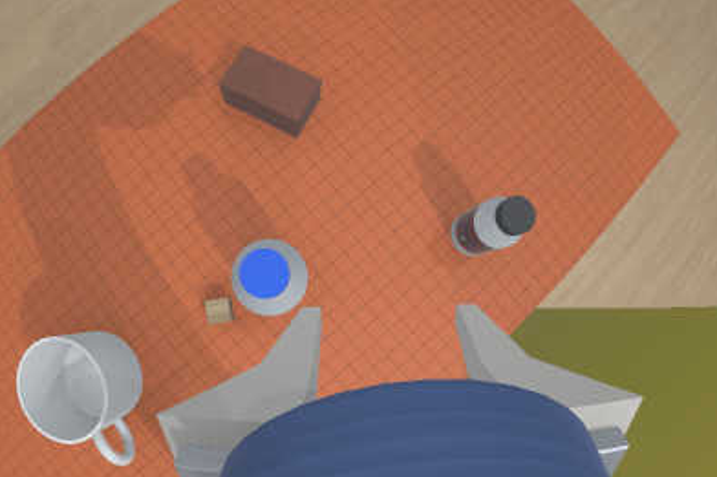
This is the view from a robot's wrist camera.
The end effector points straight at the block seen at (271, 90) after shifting 3.3 in to the left and 1.0 in up.
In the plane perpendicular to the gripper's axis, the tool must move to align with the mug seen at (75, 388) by 10.9 in to the left and 8.5 in down.
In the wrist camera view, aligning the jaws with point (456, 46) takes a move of 4.1 in to the right and 2.5 in up.
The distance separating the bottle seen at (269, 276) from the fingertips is 5.8 in.
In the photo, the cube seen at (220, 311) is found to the left of the gripper.
